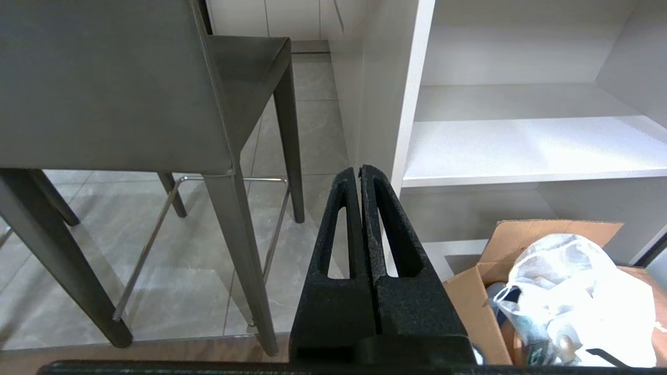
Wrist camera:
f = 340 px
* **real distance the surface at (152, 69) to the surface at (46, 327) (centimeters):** 80.9
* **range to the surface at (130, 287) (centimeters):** 73.4
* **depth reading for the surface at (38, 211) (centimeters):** 49.3
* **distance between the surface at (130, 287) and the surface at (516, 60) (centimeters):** 98.3
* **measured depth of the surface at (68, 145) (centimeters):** 38.8
